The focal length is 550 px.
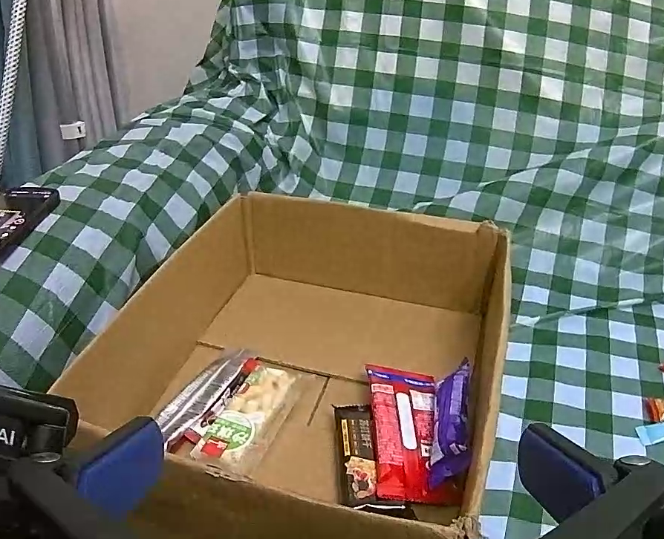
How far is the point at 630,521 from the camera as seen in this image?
65 mm

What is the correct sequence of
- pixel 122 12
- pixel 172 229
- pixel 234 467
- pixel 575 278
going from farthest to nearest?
pixel 122 12, pixel 575 278, pixel 172 229, pixel 234 467

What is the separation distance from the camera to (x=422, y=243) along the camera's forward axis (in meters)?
0.54

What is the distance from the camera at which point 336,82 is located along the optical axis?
78.9 cm

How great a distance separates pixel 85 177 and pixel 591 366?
563 millimetres

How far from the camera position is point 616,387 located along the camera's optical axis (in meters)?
0.49

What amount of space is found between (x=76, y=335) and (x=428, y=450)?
0.30 m

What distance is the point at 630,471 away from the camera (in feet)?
0.27

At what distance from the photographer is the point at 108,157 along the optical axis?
1.939 feet

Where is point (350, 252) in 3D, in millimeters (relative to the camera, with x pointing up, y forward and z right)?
(18, 571, 19)

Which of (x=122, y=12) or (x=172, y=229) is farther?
(x=122, y=12)

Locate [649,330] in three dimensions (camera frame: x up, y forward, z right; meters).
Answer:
(-0.066, 0.555, 0.360)

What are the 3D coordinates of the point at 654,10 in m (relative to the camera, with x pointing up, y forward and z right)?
(0.370, 0.624, 0.450)

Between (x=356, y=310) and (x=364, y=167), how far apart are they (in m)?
0.30

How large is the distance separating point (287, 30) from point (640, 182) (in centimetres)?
54.6

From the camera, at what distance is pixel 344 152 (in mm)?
809

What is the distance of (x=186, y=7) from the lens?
1.01m

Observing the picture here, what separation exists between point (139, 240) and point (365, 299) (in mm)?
239

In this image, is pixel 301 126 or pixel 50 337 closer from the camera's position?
pixel 50 337

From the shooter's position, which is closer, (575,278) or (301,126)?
(575,278)

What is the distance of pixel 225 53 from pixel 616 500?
934mm

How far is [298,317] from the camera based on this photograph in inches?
21.95

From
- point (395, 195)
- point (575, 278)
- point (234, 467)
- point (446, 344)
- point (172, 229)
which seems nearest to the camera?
point (234, 467)
